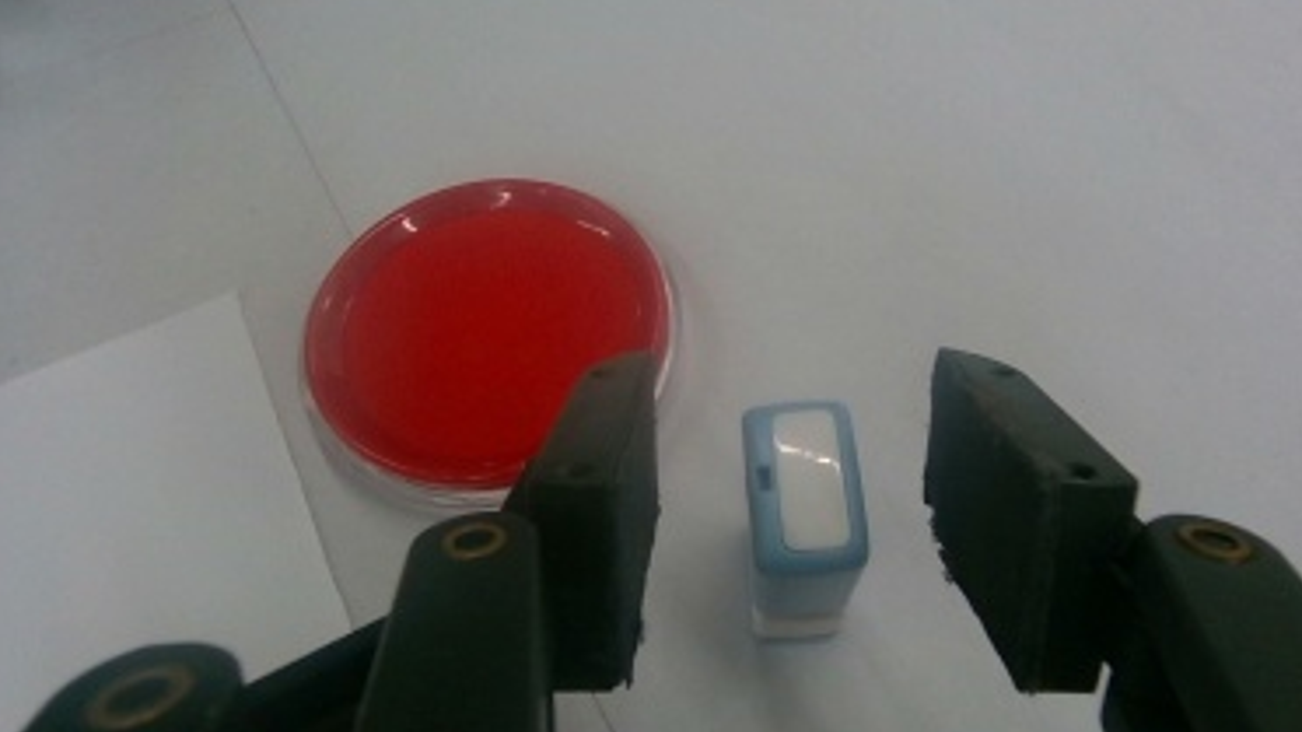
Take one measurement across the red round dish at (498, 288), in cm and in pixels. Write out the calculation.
Physical size ~ 7.3 cm
Edge pixels: (338, 433), (621, 221)
Apparent size = sqrt((621 - 338)**2 + (433 - 221)**2) = 354 px
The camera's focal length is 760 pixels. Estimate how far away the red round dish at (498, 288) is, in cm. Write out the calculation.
Depth = focal length * physical size / apparent size = 760 * 7.3 / 354 = 15.7 cm
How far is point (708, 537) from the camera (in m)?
0.152
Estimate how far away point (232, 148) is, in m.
0.200
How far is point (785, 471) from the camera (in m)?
0.095
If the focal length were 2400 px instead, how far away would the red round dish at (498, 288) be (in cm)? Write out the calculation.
Depth = focal length * physical size / apparent size = 2400 * 7.3 / 354 = 49.5 cm
